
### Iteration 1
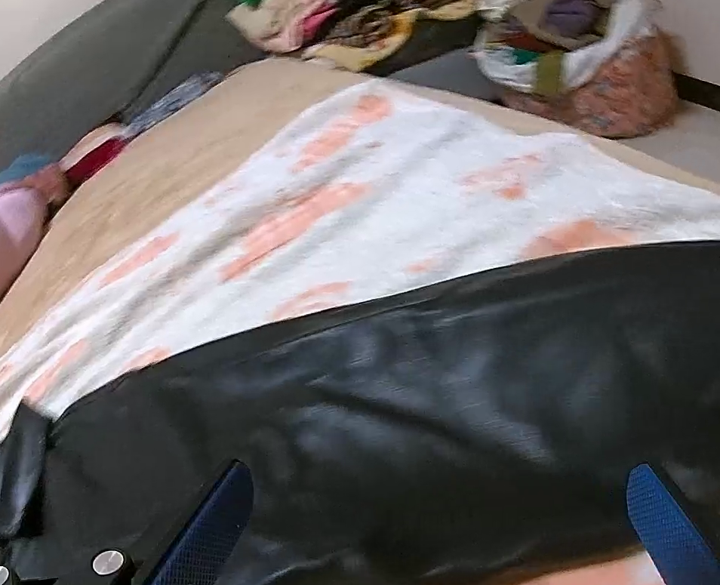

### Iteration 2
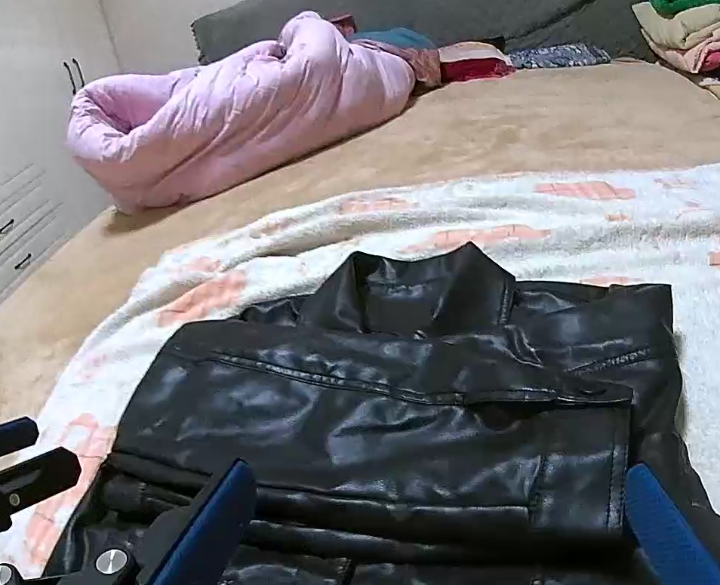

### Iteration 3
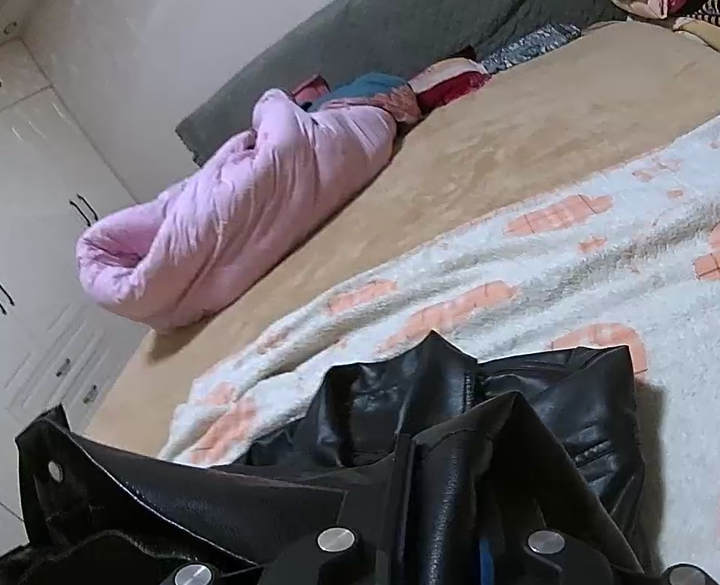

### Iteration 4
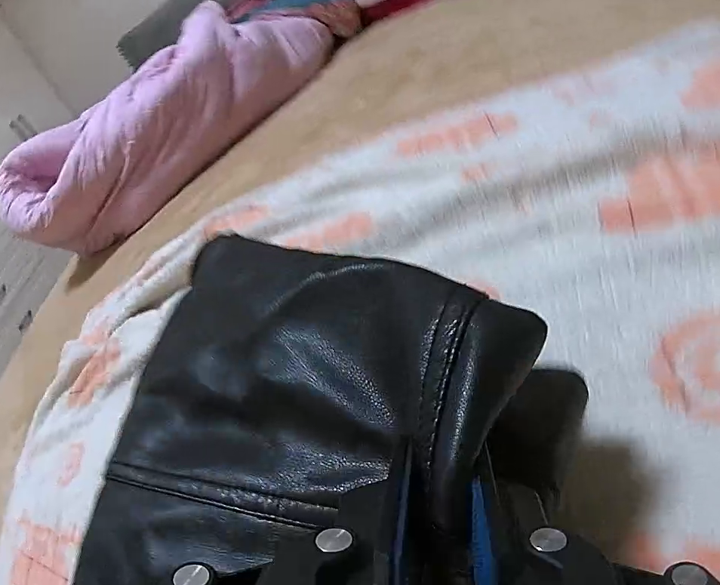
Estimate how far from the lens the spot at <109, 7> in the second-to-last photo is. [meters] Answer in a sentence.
The spot at <109, 7> in the second-to-last photo lies at roughly 2.070 m from the camera.

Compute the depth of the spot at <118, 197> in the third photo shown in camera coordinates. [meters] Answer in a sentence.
The image puts the spot at <118, 197> in the third photo shown at a depth of 2.743 m.

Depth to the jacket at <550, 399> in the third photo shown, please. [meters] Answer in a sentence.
From where the picture was taken, the jacket at <550, 399> in the third photo shown is about 0.269 m away.

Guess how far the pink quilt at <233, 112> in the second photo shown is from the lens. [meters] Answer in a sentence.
The distance between the lens and the pink quilt at <233, 112> in the second photo shown is 0.977 m.

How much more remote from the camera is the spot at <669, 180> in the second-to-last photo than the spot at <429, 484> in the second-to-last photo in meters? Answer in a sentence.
The depth offset of the spot at <669, 180> in the second-to-last photo relative to the spot at <429, 484> in the second-to-last photo is 0.339 m.

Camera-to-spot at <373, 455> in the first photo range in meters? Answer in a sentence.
The camera depth at the spot at <373, 455> in the first photo is 0.160 m.

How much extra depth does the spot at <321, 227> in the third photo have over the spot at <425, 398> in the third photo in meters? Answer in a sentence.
The depth gap between the spot at <425, 398> in the third photo and the farther spot at <321, 227> in the third photo is 0.785 m.

